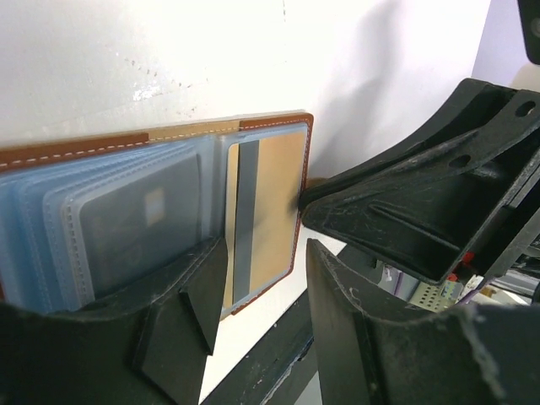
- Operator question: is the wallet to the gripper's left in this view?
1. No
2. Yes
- 2
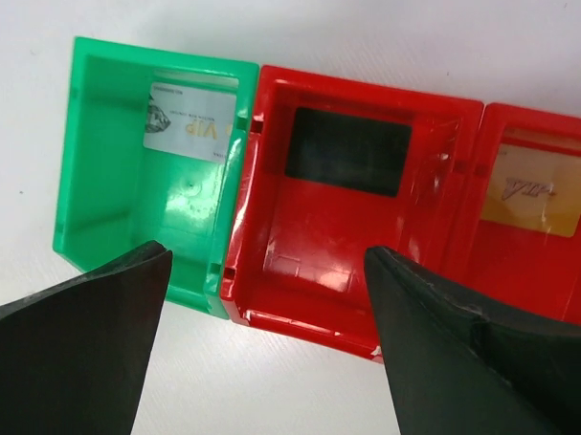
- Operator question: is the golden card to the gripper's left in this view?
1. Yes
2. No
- 2
